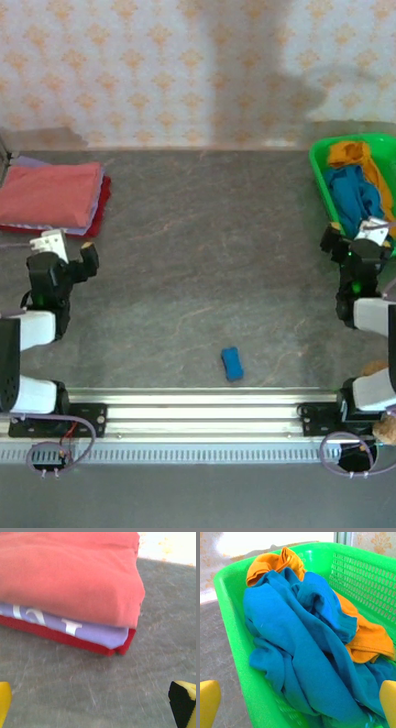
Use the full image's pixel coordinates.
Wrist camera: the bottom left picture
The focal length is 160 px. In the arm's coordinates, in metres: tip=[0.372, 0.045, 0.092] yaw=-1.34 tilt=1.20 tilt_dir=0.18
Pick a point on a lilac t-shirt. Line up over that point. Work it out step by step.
Lilac t-shirt: pixel (97, 634)
Spot straight below the gripper: (79, 723)
Offset right in the picture ≈ 0.011 m
Offset up in the picture ≈ 0.065 m
Picture right, in the arm's axes = (cos(yaw), sin(yaw)) = (cos(-1.34), sin(-1.34)) = (0.229, -0.973)
Picture up, in the arm's axes = (-sin(yaw), cos(yaw)) = (0.973, 0.229)
Move = offset right × picture right + offset up × picture up = 0.011 × (0.229, -0.973) + 0.065 × (0.973, 0.229) = (0.066, 0.004) m
New position = tip + move = (0.372, 0.045) + (0.066, 0.004) = (0.438, 0.049) m
Distance to move = √(0.066² + 0.004²) = 0.066 m
Lined up already (within 0.02 m)? 0.066 ≥ 0.02, so no
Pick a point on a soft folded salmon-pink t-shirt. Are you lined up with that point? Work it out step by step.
Soft folded salmon-pink t-shirt: pixel (52, 577)
Spot straight below the gripper: (79, 723)
Offset right in the picture ≈ -0.036 m
Offset up in the picture ≈ 0.106 m
Picture right, in the arm's axes = (cos(yaw), sin(yaw)) = (cos(-1.34), sin(-1.34)) = (0.229, -0.973)
Picture up, in the arm's axes = (-sin(yaw), cos(yaw)) = (0.973, 0.229)
Move = offset right × picture right + offset up × picture up = -0.036 × (0.229, -0.973) + 0.106 × (0.973, 0.229) = (0.095, 0.059) m
New position = tip + move = (0.372, 0.045) + (0.095, 0.059) = (0.467, 0.104) m
Distance to move = √(0.095² + 0.059²) = 0.112 m
Lined up (within 0.02 m)? 0.112 ≥ 0.02, so no
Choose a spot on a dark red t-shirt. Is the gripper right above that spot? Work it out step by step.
Dark red t-shirt: pixel (60, 637)
Spot straight below the gripper: (79, 723)
Offset right in the picture ≈ -0.028 m
Offset up in the picture ≈ 0.091 m
Picture right, in the arm's axes = (cos(yaw), sin(yaw)) = (cos(-1.34), sin(-1.34)) = (0.229, -0.973)
Picture up, in the arm's axes = (-sin(yaw), cos(yaw)) = (0.973, 0.229)
Move = offset right × picture right + offset up × picture up = -0.028 × (0.229, -0.973) + 0.091 × (0.973, 0.229) = (0.082, 0.048) m
New position = tip + move = (0.372, 0.045) + (0.082, 0.048) = (0.454, 0.093) m
Distance to move = √(0.082² + 0.048²) = 0.095 m
Lined up (within 0.02 m)? 0.095 ≥ 0.02, so no
